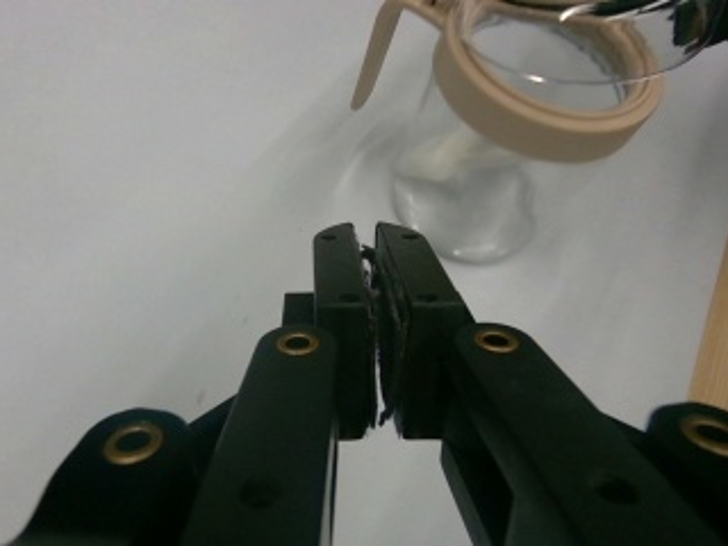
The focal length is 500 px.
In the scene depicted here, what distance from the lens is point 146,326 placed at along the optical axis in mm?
198

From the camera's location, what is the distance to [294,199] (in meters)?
0.242

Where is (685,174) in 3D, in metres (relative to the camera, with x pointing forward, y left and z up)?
(0.300, -0.188, 0.058)

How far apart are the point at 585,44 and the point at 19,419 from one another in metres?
0.256

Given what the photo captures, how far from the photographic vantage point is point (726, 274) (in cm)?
28.8

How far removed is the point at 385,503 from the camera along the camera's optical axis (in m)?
0.184

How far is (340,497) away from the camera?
0.597 ft

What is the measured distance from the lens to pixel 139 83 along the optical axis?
259 mm

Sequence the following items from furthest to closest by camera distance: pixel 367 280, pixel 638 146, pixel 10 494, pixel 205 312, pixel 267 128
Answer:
pixel 638 146, pixel 267 128, pixel 205 312, pixel 10 494, pixel 367 280

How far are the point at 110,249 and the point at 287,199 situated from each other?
85 millimetres

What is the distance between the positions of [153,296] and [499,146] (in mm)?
150

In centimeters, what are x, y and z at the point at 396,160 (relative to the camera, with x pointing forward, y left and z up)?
(26.5, -1.7, 6.0)

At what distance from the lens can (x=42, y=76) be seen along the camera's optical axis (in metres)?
0.249

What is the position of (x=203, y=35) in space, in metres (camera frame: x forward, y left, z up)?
(0.286, 0.095, 0.141)

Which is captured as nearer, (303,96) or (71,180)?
(71,180)

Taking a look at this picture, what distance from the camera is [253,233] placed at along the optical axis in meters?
0.229

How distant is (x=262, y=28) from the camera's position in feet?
0.977

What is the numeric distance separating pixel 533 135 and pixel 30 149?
0.226 m

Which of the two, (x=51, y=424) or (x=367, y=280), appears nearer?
(x=367, y=280)

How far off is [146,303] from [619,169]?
265 millimetres

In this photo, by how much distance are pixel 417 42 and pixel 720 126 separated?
7.85 inches

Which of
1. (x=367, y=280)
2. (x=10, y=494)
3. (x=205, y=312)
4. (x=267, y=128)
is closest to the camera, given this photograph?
(x=367, y=280)

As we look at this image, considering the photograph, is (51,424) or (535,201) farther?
(535,201)
